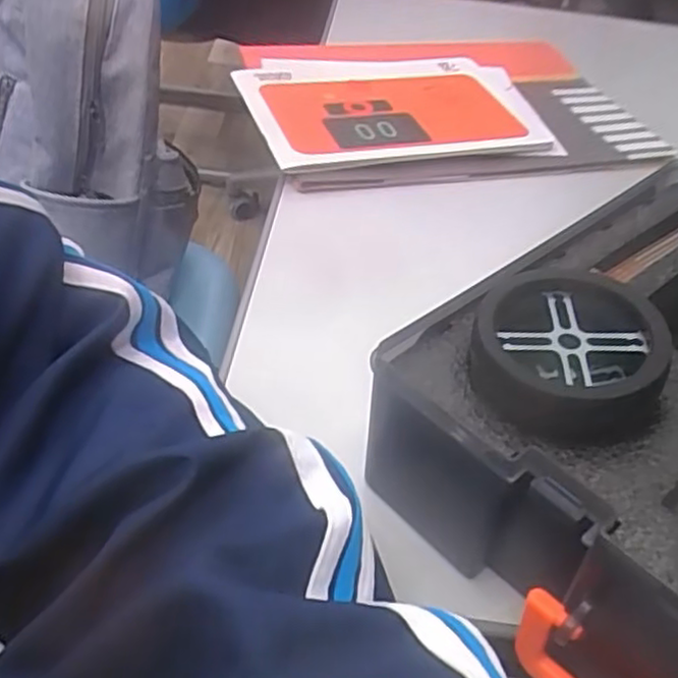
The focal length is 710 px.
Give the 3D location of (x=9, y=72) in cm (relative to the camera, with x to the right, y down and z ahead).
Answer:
(-27.0, -21.8, 58.1)

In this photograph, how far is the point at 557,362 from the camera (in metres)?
0.244

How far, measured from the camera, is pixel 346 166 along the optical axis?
0.464 m

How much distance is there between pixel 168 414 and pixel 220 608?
0.268 ft

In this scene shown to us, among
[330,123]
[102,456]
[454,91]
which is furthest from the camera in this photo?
[454,91]

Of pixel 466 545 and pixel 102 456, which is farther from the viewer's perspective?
pixel 466 545

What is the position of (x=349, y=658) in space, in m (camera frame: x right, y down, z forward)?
(0.002, 0.070, 0.155)

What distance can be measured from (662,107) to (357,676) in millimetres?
876

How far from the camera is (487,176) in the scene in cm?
49.8

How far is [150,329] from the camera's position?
0.269 meters

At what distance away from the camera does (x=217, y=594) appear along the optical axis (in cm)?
15.8

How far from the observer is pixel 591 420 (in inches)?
9.12

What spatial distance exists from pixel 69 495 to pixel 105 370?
2.28 inches

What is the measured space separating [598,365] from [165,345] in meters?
0.161

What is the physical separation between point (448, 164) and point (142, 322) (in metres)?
0.293

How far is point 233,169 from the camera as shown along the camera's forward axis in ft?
5.071

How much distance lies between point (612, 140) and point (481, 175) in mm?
123

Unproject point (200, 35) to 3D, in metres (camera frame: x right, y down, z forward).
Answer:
(-0.241, -0.527, 1.229)

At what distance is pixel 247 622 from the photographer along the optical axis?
0.154 metres

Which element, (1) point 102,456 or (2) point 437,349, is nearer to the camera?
(1) point 102,456

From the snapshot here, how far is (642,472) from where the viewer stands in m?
0.227

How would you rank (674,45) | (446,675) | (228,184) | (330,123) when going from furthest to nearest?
(228,184)
(674,45)
(330,123)
(446,675)
